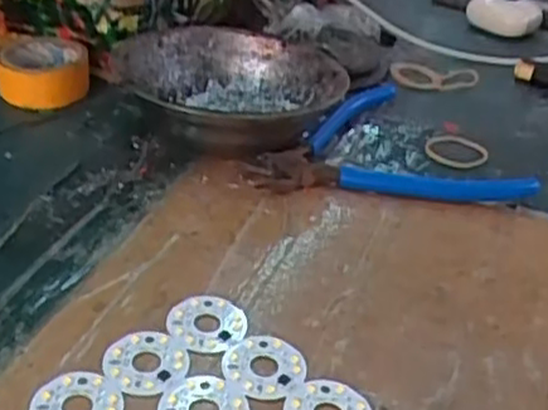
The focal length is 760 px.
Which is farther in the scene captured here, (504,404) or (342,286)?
(342,286)

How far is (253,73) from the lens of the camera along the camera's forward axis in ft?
1.54

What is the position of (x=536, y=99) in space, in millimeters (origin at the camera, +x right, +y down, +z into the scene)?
(171, -69, 506)

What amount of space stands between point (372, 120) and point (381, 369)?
0.22 m

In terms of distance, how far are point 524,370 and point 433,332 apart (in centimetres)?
3.7

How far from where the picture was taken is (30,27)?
1.591 feet

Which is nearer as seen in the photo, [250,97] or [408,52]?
[250,97]

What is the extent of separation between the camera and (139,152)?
16.26 inches

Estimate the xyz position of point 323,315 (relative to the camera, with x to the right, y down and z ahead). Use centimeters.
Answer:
(2.0, 4.5, 31.1)

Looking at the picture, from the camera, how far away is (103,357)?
0.28 metres

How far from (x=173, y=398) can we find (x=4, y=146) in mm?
202

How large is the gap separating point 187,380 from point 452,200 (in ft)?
0.60

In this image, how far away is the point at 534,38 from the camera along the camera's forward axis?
0.61 metres

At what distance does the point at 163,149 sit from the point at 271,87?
8.8 cm

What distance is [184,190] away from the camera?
37.9cm

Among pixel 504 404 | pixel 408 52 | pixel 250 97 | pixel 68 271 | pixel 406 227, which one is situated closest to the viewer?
pixel 504 404

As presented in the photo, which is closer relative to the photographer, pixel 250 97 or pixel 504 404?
pixel 504 404

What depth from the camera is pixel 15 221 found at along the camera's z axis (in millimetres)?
350

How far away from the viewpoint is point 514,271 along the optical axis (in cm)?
34.9

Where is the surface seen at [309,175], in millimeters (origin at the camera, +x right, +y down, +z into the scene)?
(18, -15, 387)

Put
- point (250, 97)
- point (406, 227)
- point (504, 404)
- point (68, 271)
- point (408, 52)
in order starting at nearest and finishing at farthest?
point (504, 404)
point (68, 271)
point (406, 227)
point (250, 97)
point (408, 52)

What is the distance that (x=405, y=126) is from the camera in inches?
18.26

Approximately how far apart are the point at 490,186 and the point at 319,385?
0.537 ft
